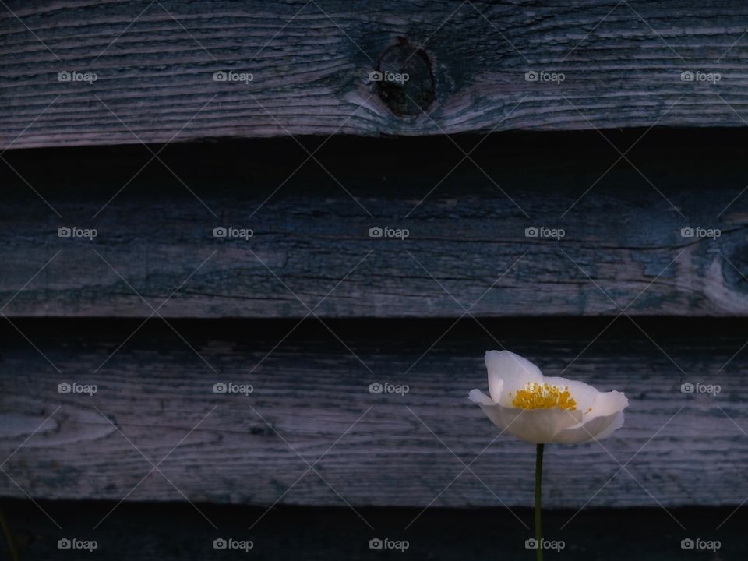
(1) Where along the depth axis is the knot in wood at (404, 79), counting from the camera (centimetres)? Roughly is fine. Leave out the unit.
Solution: 50
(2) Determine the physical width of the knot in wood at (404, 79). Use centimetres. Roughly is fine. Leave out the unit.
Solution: 3
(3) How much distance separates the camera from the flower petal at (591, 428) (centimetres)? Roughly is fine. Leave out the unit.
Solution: 40
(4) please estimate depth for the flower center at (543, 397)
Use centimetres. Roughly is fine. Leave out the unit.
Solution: 42
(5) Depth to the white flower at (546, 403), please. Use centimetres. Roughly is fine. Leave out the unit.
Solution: 42
